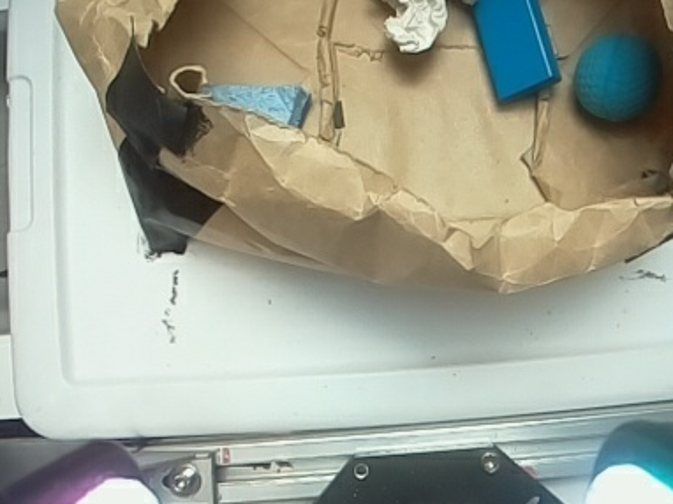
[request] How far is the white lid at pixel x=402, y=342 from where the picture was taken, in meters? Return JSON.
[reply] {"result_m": 0.288}
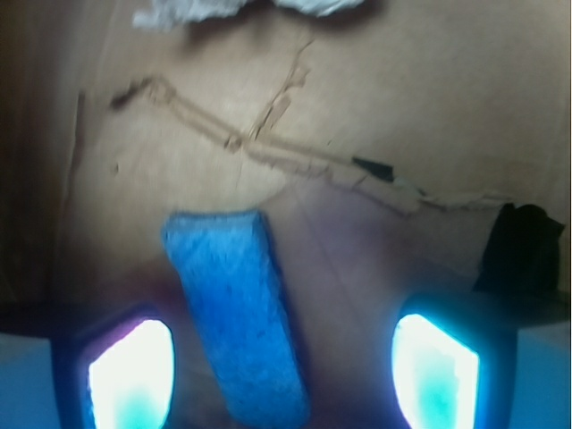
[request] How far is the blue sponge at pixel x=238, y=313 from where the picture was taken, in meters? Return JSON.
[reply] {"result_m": 0.087}
